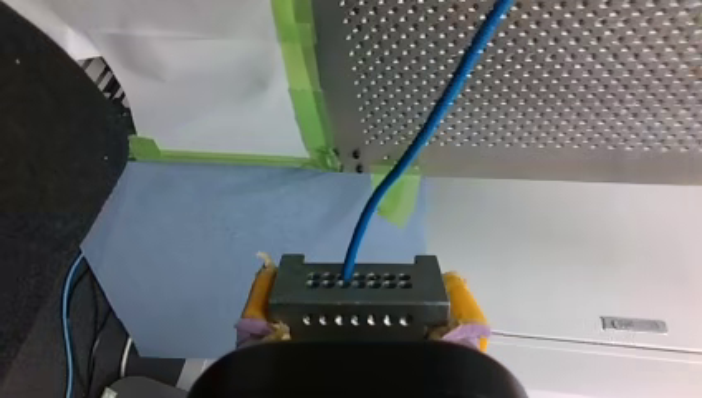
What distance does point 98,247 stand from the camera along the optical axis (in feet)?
3.078

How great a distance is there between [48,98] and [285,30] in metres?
0.316

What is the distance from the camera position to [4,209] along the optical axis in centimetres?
56.2

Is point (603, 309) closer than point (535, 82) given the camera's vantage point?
No

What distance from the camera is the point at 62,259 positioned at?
2.154ft

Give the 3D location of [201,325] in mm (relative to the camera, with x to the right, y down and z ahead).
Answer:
(-316, 234, 1039)

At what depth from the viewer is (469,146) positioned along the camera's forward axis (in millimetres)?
646

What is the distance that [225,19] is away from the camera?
0.558m

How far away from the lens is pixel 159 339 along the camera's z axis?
107.8 cm

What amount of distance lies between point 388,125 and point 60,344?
0.729 metres

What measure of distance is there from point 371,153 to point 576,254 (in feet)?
2.073

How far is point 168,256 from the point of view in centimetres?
93.7

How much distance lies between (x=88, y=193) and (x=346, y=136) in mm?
360

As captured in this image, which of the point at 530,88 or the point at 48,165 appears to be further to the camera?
the point at 48,165

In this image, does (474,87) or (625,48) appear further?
(474,87)

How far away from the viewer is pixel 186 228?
894 mm

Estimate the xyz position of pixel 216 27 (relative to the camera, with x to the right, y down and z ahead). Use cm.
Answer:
(-15.6, -21.1, 57.0)

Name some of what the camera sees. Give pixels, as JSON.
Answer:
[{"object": "connector", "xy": [356, 281]}]
